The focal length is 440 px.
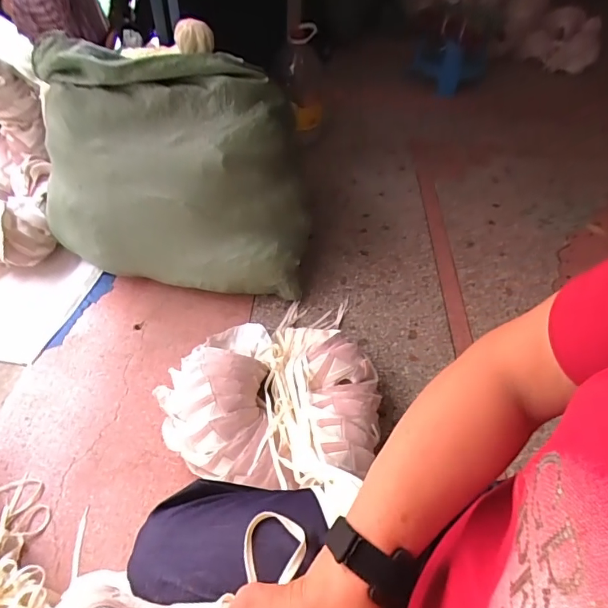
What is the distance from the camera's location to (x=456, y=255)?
142.2 cm

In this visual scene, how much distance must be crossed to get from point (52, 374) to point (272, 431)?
576 mm

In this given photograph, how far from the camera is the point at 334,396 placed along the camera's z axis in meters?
0.876

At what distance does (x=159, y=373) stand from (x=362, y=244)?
747mm

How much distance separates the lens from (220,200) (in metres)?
1.029

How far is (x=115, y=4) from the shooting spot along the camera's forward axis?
1408mm

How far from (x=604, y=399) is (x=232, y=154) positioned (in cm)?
96.4

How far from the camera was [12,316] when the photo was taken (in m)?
1.323

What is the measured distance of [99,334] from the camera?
1122mm

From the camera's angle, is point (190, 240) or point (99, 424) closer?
point (99, 424)

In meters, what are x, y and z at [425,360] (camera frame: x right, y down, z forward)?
(0.311, 0.146, 1.125)

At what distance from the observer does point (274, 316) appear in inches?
46.87

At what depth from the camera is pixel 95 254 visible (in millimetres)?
1114

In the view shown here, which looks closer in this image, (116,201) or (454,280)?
(116,201)

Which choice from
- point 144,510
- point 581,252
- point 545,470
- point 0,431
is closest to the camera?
point 545,470

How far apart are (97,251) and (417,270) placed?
906 mm

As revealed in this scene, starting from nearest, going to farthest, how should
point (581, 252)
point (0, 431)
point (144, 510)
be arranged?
point (144, 510)
point (0, 431)
point (581, 252)

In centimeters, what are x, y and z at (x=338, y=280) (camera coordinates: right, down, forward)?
(10.2, -7.1, 131.4)

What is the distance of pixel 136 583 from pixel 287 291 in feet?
2.757

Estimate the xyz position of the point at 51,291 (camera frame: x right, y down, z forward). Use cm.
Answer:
(-76.2, -3.7, 132.7)

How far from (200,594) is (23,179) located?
139.6 cm

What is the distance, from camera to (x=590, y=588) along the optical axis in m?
0.141
